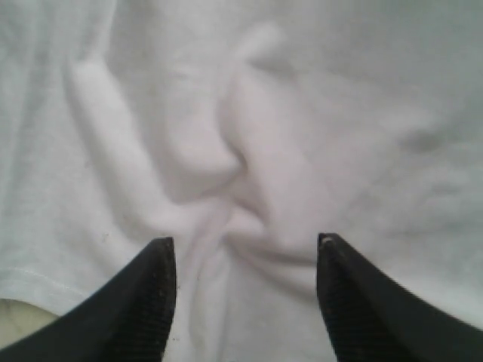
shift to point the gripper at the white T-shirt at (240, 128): 2 millimeters left, 30 millimeters up
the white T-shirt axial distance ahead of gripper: 56 millimeters
